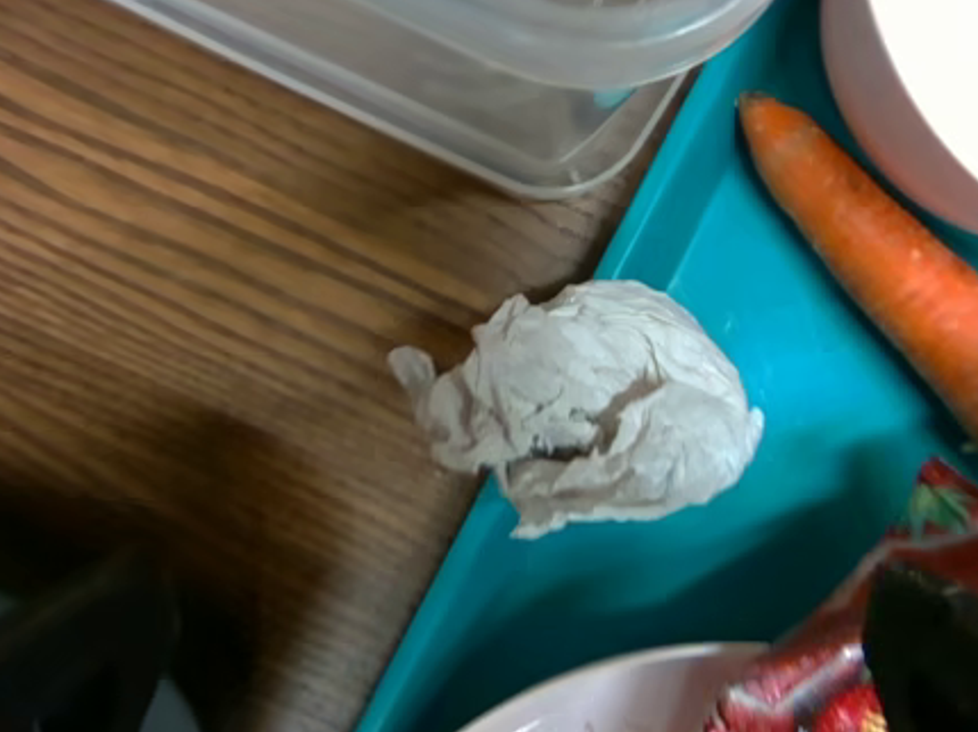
what's the in-plane offset to the silvery-white scrap from the tool tip's line
(in cm) Format: JSON Positive means right and down.

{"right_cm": 1.2, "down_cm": -0.9}

How far is it, along the gripper's heading, from the fingertips to the silvery-white scrap, in cm? Format: JSON

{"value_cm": 3.1}

